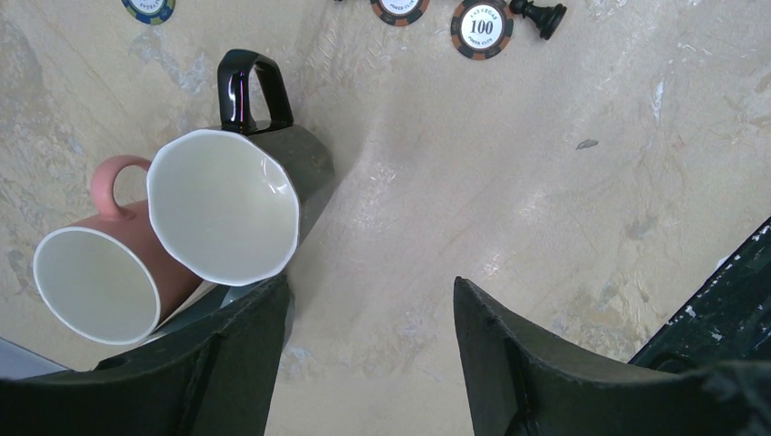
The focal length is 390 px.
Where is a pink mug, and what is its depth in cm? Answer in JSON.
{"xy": [100, 272], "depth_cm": 25.5}
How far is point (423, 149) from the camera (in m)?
0.286
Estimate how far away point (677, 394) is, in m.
0.039
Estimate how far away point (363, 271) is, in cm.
32.7
